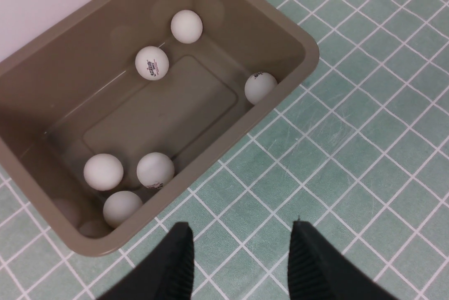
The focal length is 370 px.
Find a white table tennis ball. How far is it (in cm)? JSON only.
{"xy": [152, 63], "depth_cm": 45.1}
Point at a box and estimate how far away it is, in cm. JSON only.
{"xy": [63, 105], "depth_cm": 45.0}
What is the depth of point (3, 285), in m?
0.381
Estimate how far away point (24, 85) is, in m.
0.395
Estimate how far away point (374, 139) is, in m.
0.460
